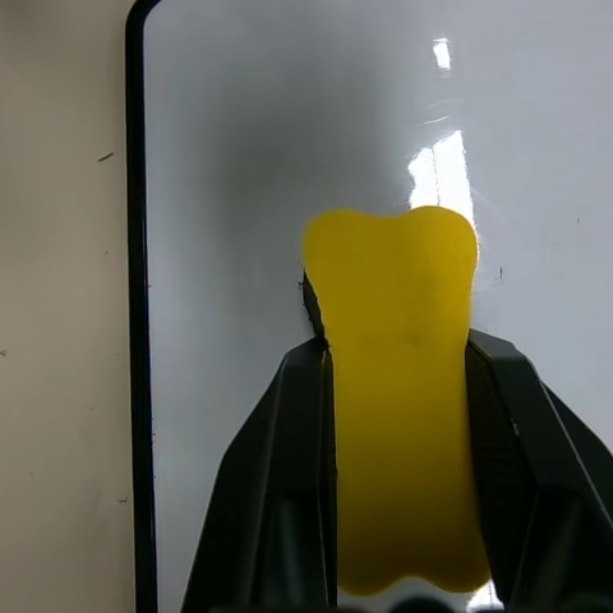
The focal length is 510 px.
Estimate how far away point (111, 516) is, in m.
0.112
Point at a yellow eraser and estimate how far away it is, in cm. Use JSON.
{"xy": [392, 383], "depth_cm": 8.4}
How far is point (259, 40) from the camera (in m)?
0.123
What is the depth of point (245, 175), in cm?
12.0
